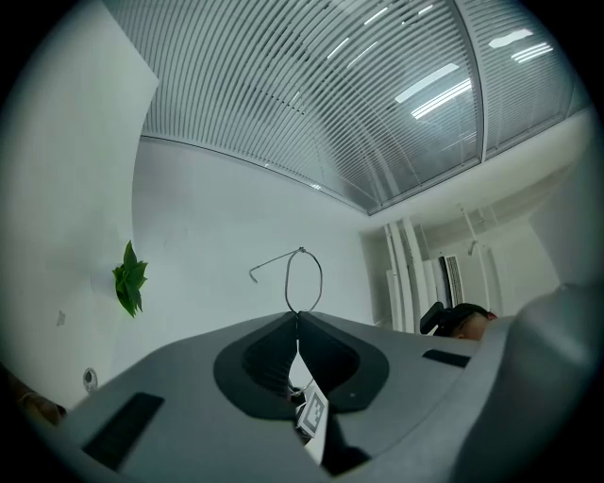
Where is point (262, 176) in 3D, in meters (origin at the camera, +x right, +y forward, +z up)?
(-0.213, 0.706, 0.342)

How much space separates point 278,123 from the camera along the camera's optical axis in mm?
475

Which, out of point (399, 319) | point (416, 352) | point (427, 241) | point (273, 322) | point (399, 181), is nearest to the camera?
point (416, 352)

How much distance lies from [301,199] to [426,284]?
4.893 ft

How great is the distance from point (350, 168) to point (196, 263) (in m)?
0.96

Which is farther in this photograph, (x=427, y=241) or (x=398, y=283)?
(x=427, y=241)

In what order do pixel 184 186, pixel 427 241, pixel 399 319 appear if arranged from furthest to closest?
pixel 427 241 > pixel 399 319 > pixel 184 186

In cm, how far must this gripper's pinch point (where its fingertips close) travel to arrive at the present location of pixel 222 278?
68.0

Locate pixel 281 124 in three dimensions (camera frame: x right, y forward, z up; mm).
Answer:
(-86, 485, 476)

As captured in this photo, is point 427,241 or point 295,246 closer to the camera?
point 295,246

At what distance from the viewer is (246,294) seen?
0.69 meters

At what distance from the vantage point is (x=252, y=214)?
2.731 ft

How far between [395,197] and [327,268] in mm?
859

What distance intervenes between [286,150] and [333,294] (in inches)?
42.12

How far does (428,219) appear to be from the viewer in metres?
1.40

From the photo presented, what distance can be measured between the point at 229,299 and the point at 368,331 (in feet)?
2.40

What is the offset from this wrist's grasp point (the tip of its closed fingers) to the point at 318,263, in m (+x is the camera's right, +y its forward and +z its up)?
(0.112, 0.960, -0.119)

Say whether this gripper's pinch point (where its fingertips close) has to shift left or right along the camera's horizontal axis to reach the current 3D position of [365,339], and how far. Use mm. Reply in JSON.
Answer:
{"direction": "right", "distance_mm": 24}

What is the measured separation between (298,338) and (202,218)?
0.77 metres

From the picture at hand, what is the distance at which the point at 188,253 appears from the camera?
1.846 ft

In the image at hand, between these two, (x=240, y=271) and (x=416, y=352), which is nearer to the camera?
(x=416, y=352)

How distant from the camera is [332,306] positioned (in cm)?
108.1

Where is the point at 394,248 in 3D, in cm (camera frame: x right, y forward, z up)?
(100.8, 140.0, -8.3)

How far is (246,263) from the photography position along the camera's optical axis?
0.74m

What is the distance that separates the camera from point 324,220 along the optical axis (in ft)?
4.16

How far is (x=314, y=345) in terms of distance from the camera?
81 millimetres

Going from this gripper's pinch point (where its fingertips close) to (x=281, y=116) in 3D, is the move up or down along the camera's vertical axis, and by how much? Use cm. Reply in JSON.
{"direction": "up", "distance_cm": 54.2}
